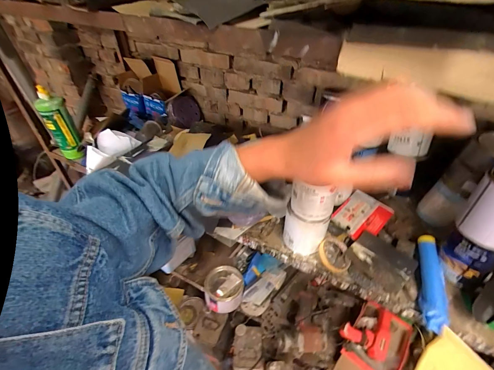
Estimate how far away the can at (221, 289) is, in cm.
100.5
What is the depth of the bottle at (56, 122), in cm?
89.3
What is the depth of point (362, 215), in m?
0.719
